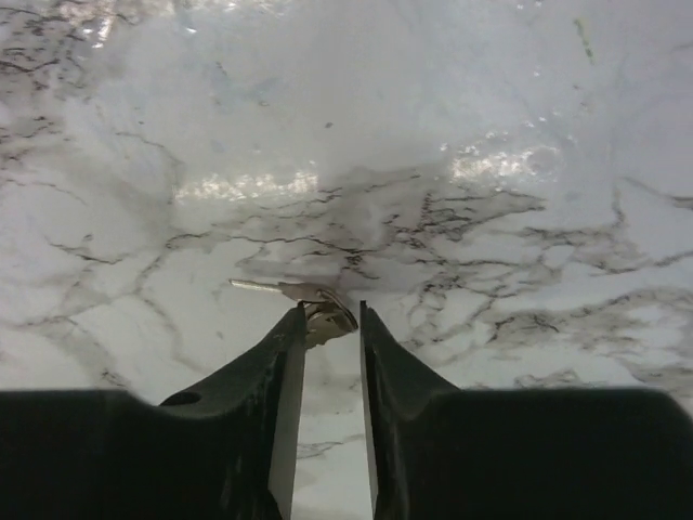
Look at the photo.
How much further from the camera does the key seen at <271, 287> appear to be than the marble table seen at <487, 130> (cm)? -> 3.7 cm
Range to point <112, 65> (cm)? -> 13.1 cm
Camera distance of point <238, 470> (cm)? -> 6.5 cm
Taking depth into account, what's the distance between point <198, 215> and the marble table seen at <487, 130> (cm)? -> 10.3 cm
